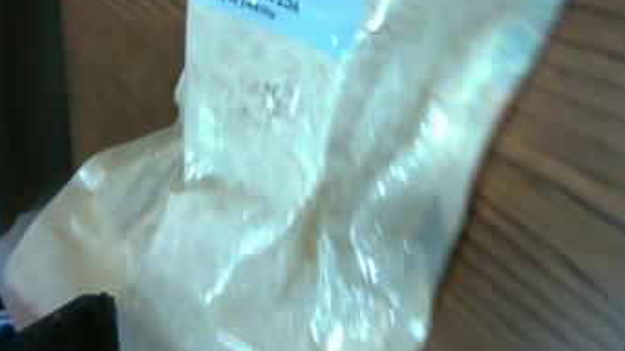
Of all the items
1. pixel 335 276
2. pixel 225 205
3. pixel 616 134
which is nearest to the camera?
pixel 616 134

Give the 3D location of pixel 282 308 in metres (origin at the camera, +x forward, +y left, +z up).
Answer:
(0.179, 0.008, -0.038)

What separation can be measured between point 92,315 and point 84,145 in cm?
26.9

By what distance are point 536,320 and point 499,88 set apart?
51mm

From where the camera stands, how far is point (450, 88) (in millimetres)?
130

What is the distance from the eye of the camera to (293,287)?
0.573ft

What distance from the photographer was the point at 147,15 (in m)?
0.252

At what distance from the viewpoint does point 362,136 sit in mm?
148

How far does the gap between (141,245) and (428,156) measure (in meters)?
0.119

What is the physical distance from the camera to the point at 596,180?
111 mm

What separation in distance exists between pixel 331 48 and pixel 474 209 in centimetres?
5.2

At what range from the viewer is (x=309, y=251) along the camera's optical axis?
0.169 m

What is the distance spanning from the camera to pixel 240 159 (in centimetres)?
18.0

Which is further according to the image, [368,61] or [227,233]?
[227,233]

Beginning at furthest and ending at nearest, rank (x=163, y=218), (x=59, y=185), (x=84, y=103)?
(x=59, y=185) → (x=84, y=103) → (x=163, y=218)

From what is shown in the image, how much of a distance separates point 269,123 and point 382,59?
43 millimetres

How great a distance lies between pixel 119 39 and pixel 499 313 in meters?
0.217

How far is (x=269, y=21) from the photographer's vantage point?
15.8 cm

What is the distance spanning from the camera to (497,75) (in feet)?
0.399

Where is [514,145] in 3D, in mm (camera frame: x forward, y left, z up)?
(124, -44, 6)

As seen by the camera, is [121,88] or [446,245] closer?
[446,245]

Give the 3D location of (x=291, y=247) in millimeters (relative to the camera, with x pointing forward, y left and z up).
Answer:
(172, 5, -20)

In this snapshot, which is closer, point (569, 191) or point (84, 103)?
point (569, 191)
